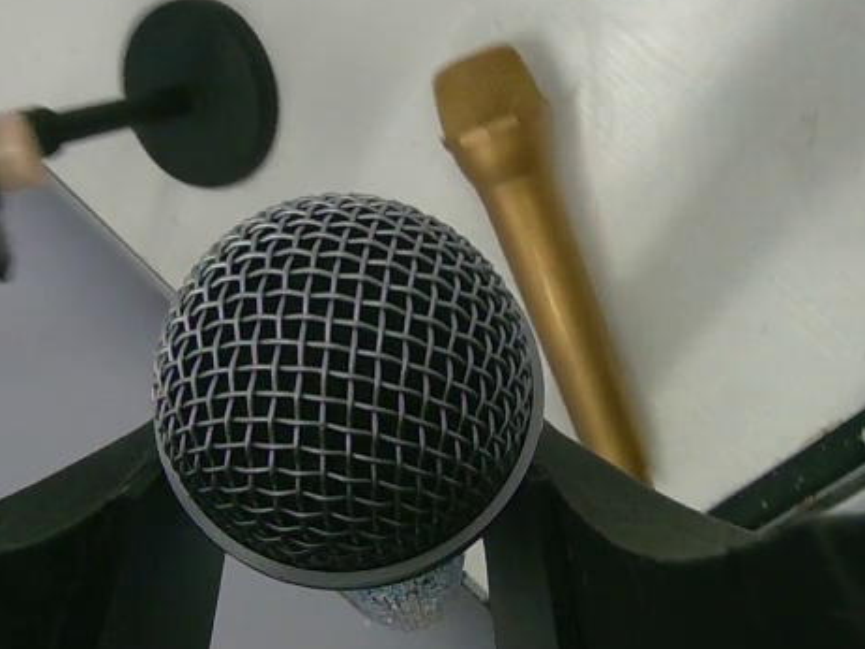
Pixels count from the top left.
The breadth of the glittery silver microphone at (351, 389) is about 5.0 centimetres.
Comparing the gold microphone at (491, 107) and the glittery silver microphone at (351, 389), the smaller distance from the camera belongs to the glittery silver microphone.
